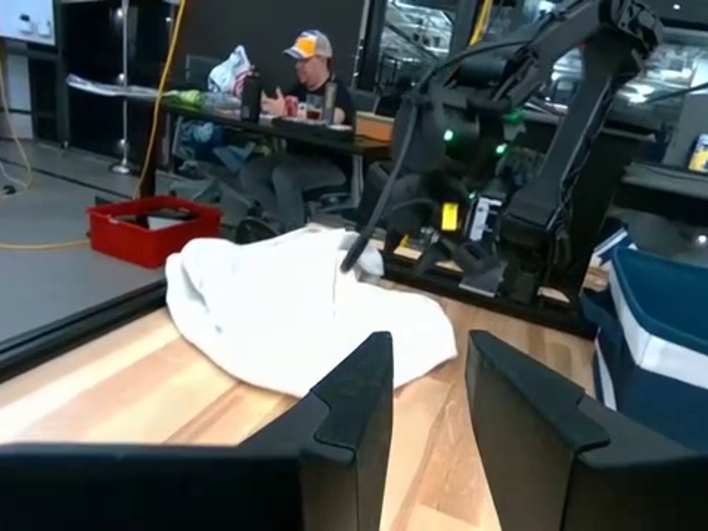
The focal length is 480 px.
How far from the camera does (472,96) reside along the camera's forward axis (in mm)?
447

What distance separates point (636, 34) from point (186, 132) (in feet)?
11.649

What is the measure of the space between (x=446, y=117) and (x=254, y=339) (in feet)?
0.907

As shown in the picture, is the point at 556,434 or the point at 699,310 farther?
the point at 699,310

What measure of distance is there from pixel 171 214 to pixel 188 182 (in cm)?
97.4

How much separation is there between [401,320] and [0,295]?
217.9cm

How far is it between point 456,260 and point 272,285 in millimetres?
195

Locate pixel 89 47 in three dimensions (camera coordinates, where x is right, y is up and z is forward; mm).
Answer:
(-2398, 1972, 4397)

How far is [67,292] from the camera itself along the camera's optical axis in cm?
216.7

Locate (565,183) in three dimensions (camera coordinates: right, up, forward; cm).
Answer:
(27.2, 10.5, 60.1)

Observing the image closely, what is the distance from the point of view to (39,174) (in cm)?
383.3

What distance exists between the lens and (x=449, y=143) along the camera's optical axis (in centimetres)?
43.9

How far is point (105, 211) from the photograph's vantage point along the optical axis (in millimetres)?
2640

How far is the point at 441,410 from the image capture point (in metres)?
0.430

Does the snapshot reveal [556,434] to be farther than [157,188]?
No

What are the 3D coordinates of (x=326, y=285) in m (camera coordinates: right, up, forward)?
(-0.028, -0.021, 0.507)

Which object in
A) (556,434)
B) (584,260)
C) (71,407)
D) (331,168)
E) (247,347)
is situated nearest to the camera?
(556,434)

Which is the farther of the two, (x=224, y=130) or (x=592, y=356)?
(x=224, y=130)

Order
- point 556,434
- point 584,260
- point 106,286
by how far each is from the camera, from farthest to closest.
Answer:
point 106,286 → point 584,260 → point 556,434

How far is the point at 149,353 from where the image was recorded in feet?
1.454

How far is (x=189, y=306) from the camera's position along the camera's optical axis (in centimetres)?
50.8

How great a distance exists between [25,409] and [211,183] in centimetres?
363.1

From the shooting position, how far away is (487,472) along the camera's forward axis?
8.6 centimetres
